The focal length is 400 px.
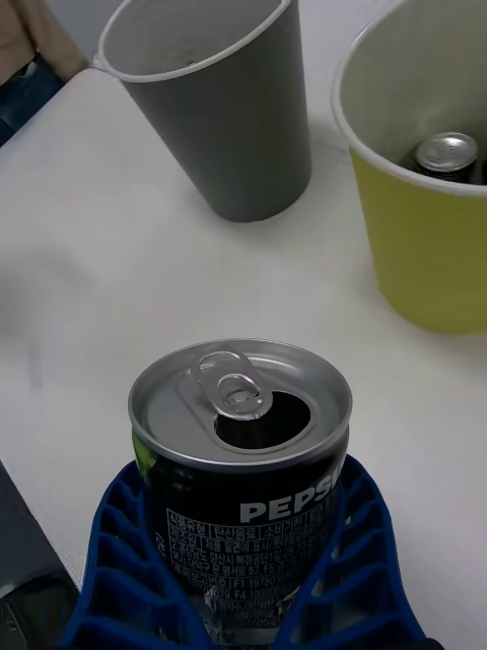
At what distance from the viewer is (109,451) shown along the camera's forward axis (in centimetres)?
45.1

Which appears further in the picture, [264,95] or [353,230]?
[353,230]

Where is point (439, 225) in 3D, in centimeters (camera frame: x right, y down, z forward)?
(12.1, -6.1, 23.9)

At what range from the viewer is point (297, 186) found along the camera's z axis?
1.667ft

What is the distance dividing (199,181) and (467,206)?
1.140 feet

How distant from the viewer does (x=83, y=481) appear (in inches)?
17.48

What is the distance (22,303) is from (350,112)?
53.3 centimetres

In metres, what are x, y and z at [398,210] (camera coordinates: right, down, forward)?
(0.101, -0.075, 0.252)

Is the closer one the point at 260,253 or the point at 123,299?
the point at 260,253

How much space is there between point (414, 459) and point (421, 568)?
85mm

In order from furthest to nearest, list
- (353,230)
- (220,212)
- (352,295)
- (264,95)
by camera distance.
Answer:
(220,212)
(353,230)
(352,295)
(264,95)

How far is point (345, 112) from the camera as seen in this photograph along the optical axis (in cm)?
26.5

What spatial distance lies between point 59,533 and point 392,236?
44.0cm

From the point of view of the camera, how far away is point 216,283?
0.51 meters

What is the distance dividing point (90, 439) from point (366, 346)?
0.33m

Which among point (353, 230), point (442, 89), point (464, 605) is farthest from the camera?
point (353, 230)

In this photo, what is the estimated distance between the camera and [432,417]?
1.202 feet

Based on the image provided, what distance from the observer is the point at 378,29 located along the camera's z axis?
288 mm

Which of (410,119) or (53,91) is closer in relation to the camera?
(410,119)

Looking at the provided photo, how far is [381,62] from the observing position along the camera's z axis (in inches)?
12.03

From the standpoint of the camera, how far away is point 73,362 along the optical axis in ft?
1.72

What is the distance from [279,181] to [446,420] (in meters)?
0.32

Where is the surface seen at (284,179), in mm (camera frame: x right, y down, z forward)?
(55, -180, 482)
